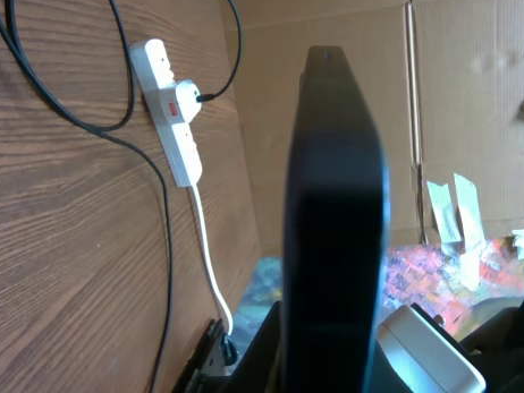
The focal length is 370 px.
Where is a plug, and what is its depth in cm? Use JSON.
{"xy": [170, 96], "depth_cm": 46.6}
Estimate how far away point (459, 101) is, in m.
0.899
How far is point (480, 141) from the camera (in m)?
0.919
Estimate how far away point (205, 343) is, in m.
0.565
